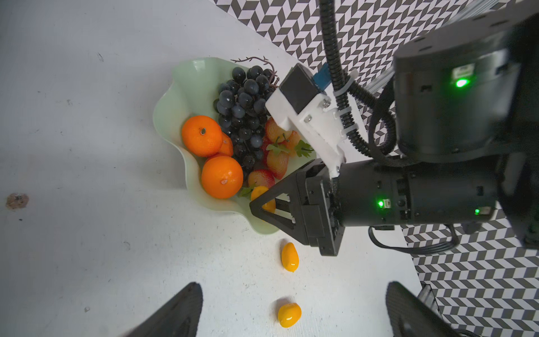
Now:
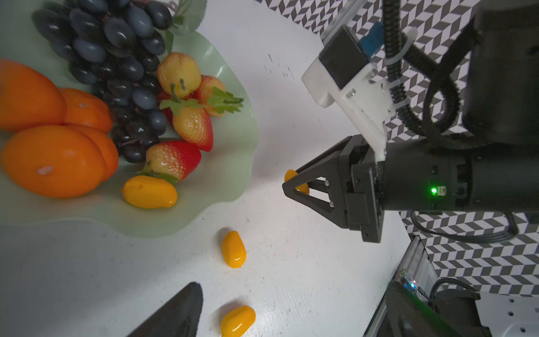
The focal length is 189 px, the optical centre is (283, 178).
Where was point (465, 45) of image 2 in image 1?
moved
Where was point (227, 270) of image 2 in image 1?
[282, 272]
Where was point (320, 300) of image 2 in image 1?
[344, 318]
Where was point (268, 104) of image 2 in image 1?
hidden
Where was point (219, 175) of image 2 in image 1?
hidden
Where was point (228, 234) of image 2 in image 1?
[287, 244]
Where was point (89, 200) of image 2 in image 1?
[229, 201]
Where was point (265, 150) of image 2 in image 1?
hidden
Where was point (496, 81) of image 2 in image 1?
moved
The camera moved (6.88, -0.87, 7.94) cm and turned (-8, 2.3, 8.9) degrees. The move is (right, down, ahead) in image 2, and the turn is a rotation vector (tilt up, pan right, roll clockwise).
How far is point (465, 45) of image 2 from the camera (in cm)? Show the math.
Same point in image 1: it moved, so can't triangulate
Estimated depth ~ 9.7 cm
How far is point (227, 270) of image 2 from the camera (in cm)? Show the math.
Same point in image 1: (282, 272)
Lens distortion: small, but non-square pixels can throw off triangulation
Estimated depth ~ 21.7 cm
